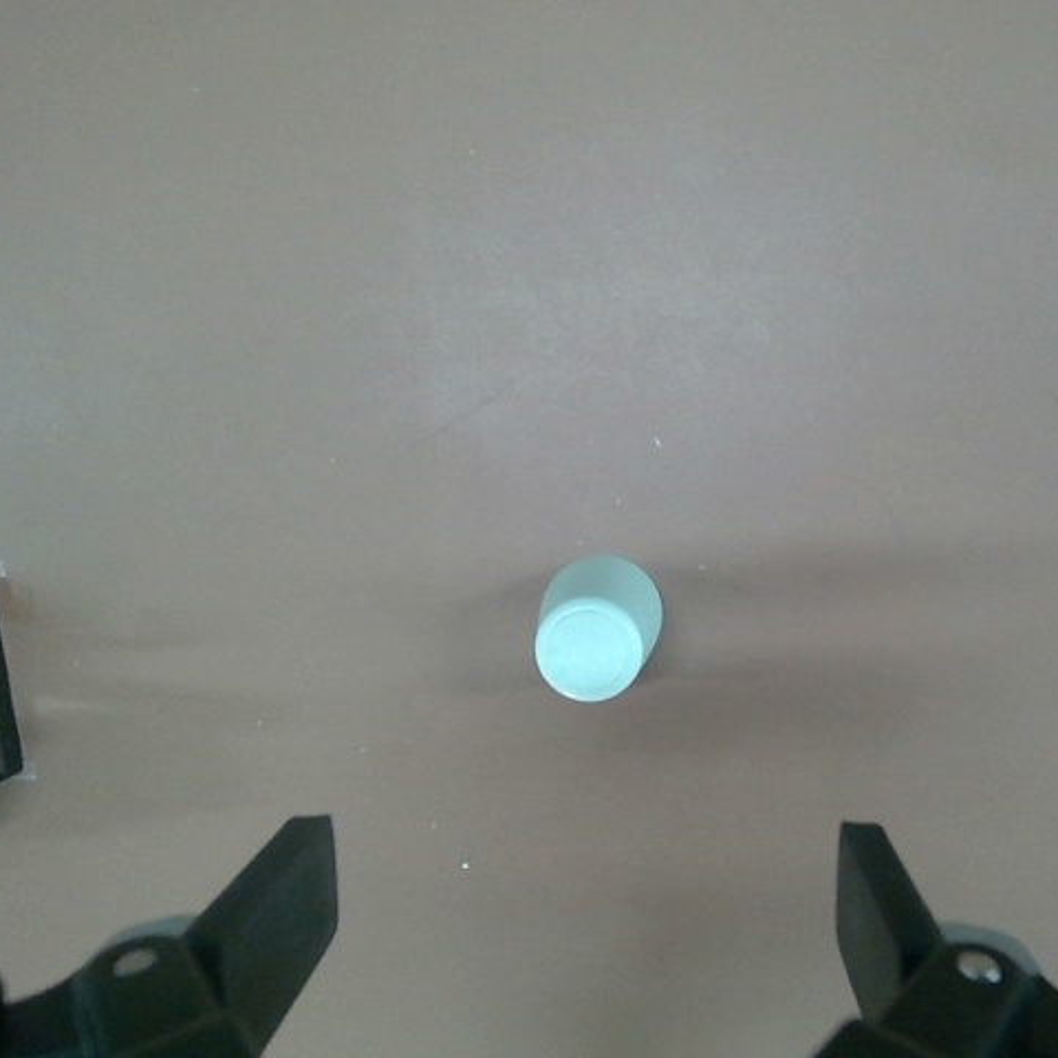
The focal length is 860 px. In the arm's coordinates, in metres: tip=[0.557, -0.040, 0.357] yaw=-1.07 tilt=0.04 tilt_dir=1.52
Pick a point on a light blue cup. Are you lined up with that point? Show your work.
Light blue cup: pixel (598, 616)
Going straight down, the gripper lands at: (647, 575)
Gap right in the picture ~ -0.023 m
Gap up in the picture ~ -0.008 m
Picture right, in the arm's axes = (cos(yaw), sin(yaw)) = (cos(-1.07), sin(-1.07)) = (0.480, -0.877)
Picture up, in the arm's axes = (-sin(yaw), cos(yaw)) = (0.877, 0.480)
Move = gap right * picture right + gap up * picture up = -0.023 * (0.480, -0.877) + (-0.008) * (0.877, 0.480) = (-0.018, 0.016) m
New position = tip + move = (0.557, -0.040) + (-0.018, 0.016) = (0.539, -0.024) m
Distance to move = sqrt((-0.018)**2 + 0.016**2) = 0.024 m
Lined up (within 0.02 m)? 0.024 >= 0.02, so no
